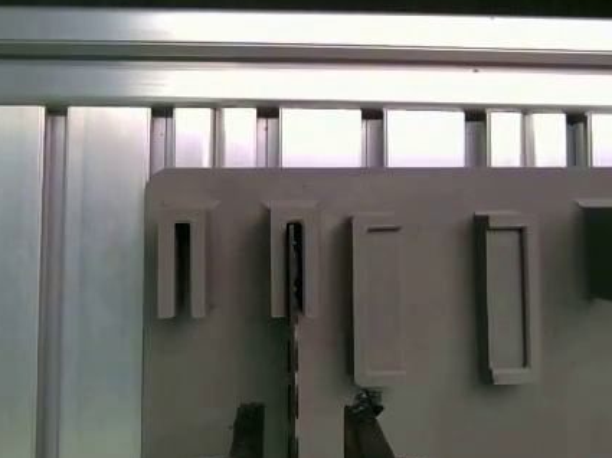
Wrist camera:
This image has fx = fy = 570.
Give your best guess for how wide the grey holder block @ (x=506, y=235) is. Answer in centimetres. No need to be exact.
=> about 2 cm
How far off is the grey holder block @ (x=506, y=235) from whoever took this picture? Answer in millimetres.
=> about 199 mm
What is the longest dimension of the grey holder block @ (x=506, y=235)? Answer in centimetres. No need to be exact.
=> about 6 cm
